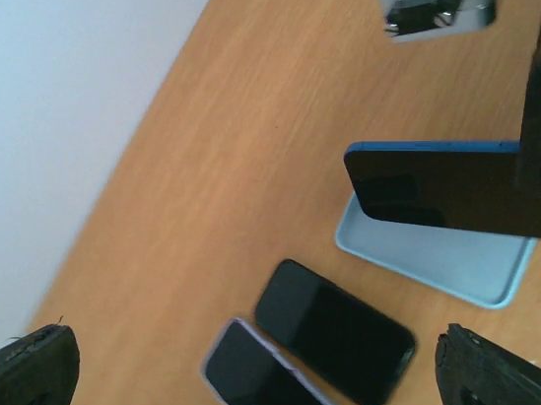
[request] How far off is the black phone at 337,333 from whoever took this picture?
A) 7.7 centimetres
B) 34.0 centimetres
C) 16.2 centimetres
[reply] B) 34.0 centimetres
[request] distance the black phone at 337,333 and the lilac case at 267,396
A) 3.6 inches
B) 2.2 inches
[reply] A) 3.6 inches
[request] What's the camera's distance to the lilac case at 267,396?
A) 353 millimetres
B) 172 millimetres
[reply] A) 353 millimetres
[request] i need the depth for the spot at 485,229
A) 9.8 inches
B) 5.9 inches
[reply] A) 9.8 inches
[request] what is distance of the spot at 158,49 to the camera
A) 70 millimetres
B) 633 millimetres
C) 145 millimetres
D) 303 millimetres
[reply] B) 633 millimetres
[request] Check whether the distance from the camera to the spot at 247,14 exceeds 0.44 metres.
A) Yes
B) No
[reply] A) Yes
